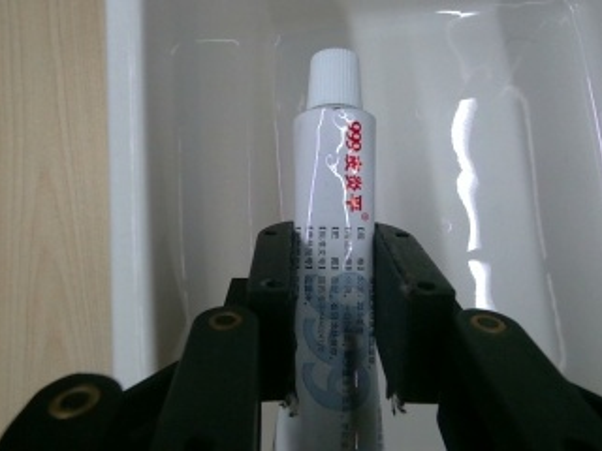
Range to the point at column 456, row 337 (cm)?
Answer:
6.6 cm from the camera.
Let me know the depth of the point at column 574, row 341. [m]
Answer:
0.188 m from the camera.
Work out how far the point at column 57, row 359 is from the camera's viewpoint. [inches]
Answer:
7.9 in.
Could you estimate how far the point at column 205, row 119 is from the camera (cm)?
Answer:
21.1 cm.
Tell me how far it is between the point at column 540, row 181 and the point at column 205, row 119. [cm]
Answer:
Somewhere around 16.8 cm.
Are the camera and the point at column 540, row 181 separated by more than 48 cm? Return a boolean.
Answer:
false
